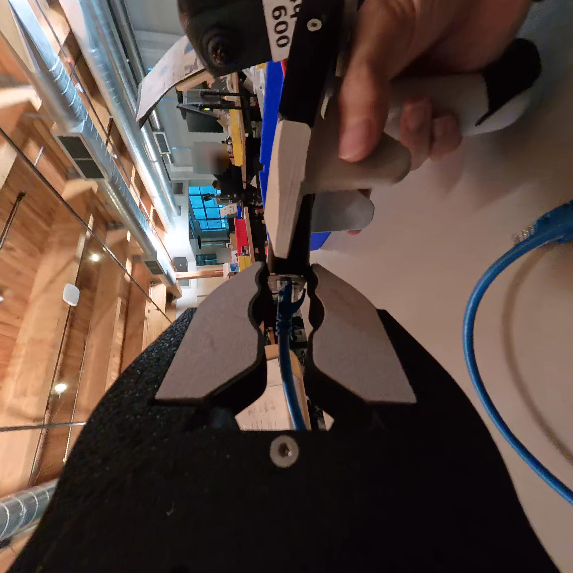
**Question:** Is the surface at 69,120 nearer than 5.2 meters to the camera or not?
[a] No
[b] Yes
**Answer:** b

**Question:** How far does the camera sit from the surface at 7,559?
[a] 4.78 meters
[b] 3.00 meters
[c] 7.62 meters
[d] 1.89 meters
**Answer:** d

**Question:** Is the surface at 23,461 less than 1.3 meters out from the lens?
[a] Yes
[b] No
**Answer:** b

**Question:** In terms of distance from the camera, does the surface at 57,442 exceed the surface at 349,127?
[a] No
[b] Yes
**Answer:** b

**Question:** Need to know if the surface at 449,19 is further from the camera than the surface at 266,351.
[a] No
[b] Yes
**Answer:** a

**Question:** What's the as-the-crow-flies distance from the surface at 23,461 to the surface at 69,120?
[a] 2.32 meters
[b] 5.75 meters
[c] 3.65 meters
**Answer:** c

